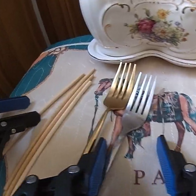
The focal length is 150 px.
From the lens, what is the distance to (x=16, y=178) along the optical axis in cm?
12.7

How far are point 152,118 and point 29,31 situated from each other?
541 mm

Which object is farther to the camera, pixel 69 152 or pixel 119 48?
pixel 119 48

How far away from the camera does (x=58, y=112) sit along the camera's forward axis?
17.1 centimetres

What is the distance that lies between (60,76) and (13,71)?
1.102 feet

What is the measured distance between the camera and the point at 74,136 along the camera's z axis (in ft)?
0.476

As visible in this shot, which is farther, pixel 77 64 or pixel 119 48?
pixel 77 64

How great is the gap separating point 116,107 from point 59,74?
11.4 centimetres

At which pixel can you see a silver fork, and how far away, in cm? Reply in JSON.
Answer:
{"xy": [139, 99], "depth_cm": 15.3}

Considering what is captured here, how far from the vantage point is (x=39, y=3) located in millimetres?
456

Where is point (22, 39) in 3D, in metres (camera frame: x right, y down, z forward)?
(-0.284, -0.207, 0.458)

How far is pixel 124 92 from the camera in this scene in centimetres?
16.6

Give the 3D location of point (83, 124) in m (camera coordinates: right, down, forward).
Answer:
(-0.015, 0.027, 0.152)

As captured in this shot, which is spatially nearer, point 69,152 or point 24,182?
point 24,182

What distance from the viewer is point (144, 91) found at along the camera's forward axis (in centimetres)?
15.9

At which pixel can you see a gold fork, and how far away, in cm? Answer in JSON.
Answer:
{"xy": [118, 90], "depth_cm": 16.9}

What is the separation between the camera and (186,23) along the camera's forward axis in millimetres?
113

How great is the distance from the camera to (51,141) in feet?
0.486

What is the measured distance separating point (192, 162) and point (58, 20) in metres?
0.581
